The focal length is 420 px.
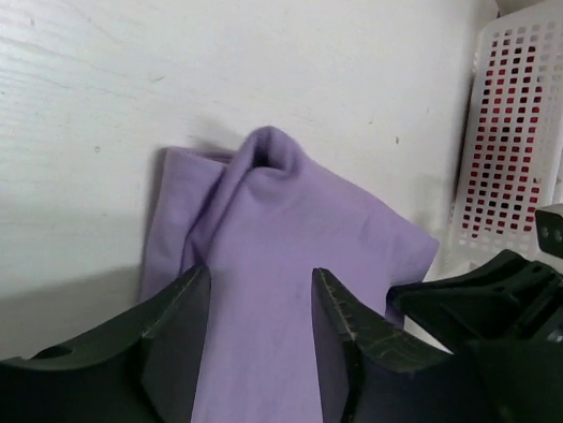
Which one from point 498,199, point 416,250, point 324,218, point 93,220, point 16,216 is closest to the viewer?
point 16,216

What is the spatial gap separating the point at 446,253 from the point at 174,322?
497 millimetres

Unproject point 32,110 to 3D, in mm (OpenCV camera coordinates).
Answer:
(-76, -31, 127)

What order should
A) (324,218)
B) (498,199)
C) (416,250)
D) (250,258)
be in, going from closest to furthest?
(250,258)
(324,218)
(416,250)
(498,199)

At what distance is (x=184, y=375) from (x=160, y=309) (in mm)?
20

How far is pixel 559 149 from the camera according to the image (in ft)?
1.41

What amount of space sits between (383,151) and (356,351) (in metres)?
0.28

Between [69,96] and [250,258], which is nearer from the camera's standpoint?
[69,96]

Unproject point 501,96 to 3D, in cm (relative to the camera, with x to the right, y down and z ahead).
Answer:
(24.5, -12.8, 47.5)

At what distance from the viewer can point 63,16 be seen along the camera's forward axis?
131 mm

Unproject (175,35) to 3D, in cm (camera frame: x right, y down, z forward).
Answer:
(-4.1, -6.8, 16.5)

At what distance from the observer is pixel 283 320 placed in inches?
9.32

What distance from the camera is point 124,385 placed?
0.07 m

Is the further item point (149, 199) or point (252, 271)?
point (252, 271)

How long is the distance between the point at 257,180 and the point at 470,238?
0.40 meters

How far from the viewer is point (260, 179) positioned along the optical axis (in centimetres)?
19.1

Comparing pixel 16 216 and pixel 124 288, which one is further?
pixel 124 288

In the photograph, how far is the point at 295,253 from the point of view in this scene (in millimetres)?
234

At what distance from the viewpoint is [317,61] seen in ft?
0.80

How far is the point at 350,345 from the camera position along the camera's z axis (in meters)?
0.08

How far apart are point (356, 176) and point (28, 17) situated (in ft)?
0.74

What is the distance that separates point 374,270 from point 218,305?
0.17 meters

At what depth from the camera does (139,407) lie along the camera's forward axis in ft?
0.24
